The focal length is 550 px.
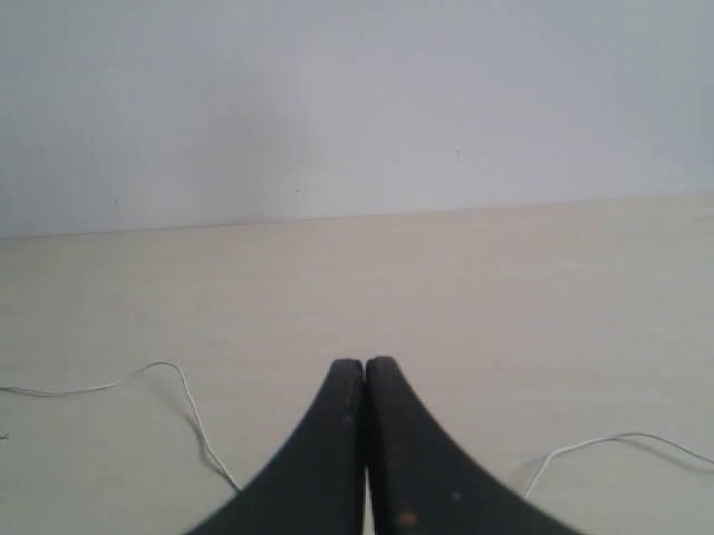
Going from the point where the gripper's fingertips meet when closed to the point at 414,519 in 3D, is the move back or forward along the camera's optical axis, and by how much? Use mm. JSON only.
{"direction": "back", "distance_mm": 58}

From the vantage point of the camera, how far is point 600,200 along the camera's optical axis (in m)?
0.713

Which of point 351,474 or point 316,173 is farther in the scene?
point 316,173

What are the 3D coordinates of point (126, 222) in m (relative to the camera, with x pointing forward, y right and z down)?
(0.761, -0.315, -0.033)

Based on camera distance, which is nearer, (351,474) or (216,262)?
(351,474)

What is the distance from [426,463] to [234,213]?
696 mm

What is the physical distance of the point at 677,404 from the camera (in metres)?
0.391

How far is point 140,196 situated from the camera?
742mm

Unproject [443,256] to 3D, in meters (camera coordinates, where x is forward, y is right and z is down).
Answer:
(0.612, 0.098, 0.012)

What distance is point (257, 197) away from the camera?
0.734 meters

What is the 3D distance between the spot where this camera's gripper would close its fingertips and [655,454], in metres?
0.317

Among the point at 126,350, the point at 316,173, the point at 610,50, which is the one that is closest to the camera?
the point at 126,350

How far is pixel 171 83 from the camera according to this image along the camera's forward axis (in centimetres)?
66.9

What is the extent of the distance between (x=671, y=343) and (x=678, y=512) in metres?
0.167

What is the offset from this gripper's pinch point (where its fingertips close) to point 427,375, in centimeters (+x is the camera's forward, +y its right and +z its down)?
(31.7, 5.6, 6.8)

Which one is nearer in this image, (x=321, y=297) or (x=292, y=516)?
(x=292, y=516)

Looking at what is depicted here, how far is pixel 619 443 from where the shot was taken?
1.195ft

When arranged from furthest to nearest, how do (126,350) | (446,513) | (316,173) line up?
(316,173)
(126,350)
(446,513)

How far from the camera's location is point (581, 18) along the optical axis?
1.996 ft

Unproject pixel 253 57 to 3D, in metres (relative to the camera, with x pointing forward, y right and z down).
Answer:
(0.649, -0.119, -0.223)

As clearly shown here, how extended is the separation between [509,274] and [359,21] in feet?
1.073

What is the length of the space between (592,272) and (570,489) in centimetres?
27.5

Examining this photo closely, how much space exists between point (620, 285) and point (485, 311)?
0.452 ft

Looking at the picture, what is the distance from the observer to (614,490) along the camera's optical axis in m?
0.332

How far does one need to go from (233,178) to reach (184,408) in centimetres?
36.7

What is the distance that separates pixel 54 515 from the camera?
34.6 centimetres

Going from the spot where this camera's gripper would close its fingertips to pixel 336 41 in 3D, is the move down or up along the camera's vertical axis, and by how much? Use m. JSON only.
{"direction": "up", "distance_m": 0.269}
